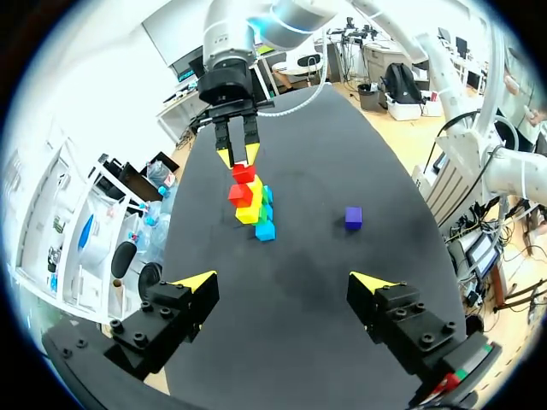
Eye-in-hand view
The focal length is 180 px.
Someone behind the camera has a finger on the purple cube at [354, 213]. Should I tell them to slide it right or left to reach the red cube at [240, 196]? left
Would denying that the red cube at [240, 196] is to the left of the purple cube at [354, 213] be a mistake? yes
